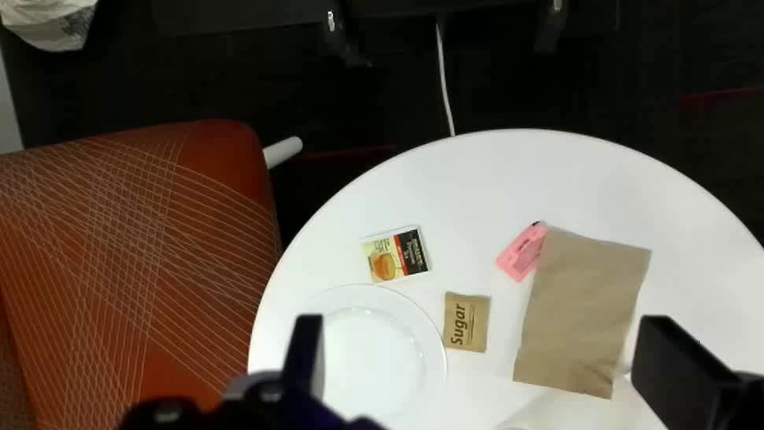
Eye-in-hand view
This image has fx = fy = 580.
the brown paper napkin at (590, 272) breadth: 4.2 in.
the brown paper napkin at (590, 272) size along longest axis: 6.5 in.
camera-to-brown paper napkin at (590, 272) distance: 23.8 in.
